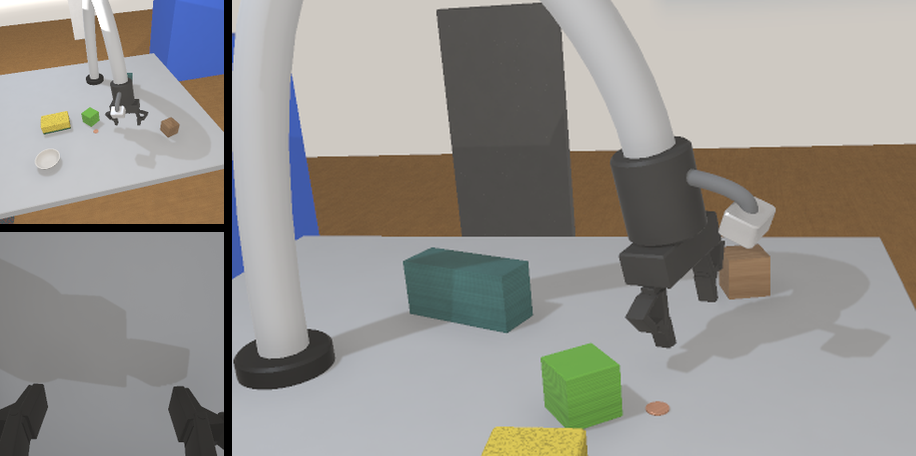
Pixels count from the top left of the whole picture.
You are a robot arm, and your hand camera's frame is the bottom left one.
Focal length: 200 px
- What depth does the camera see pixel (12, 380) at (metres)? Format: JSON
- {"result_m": 0.151}
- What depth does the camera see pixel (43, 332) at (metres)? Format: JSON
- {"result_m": 0.135}
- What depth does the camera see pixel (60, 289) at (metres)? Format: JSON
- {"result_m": 0.125}
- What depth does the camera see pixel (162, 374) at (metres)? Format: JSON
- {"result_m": 0.131}
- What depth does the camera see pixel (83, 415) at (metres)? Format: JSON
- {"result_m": 0.150}
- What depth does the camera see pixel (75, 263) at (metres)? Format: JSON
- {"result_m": 0.119}
